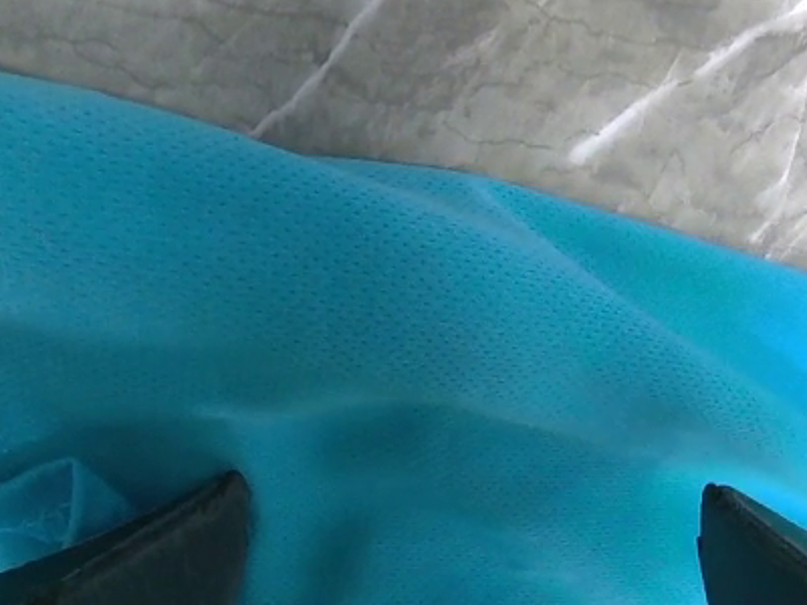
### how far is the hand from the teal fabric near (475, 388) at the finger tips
The fingertips are 2.2 cm from the teal fabric near (475, 388).

